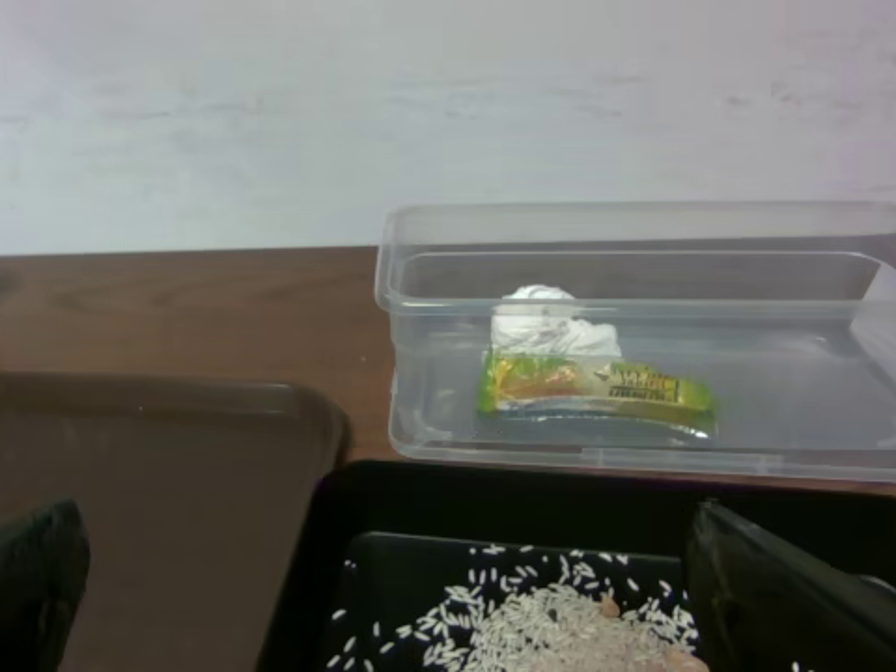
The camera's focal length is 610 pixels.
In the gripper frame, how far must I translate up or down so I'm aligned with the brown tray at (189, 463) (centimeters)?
Go 14.6 centimeters down.
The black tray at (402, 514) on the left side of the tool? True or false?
false
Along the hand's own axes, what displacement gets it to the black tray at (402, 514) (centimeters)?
Go 1.1 centimeters right, 13.3 centimeters down and 16.2 centimeters forward.
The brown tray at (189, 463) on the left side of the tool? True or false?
true
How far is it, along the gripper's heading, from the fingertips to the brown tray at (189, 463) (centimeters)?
The brown tray at (189, 463): 21.8 centimeters.
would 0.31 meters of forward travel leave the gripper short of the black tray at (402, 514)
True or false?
false
